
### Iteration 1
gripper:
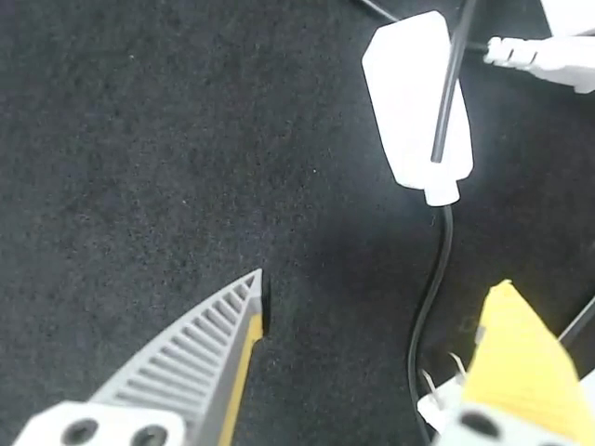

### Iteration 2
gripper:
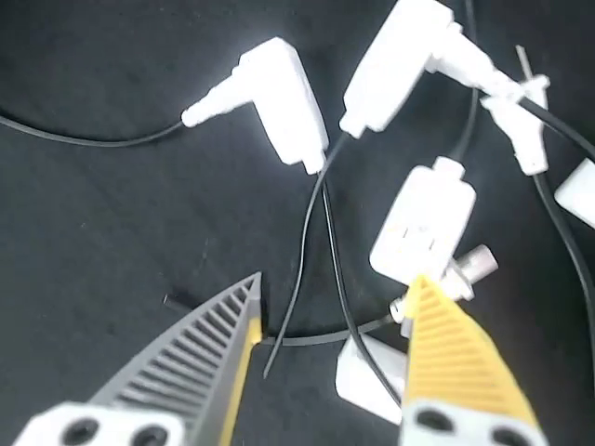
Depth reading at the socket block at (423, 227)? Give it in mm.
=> 176 mm
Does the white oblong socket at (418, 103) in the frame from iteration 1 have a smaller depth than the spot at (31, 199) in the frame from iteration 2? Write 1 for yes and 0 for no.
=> 1
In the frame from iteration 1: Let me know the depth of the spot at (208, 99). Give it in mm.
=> 151 mm
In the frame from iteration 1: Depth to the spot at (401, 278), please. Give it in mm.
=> 155 mm
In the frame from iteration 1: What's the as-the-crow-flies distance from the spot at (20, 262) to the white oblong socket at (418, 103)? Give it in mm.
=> 150 mm
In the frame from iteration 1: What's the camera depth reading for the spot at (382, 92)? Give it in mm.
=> 125 mm
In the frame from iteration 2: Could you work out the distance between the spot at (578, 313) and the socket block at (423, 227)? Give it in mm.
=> 89 mm
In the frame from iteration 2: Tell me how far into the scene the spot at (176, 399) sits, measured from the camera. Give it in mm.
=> 79 mm
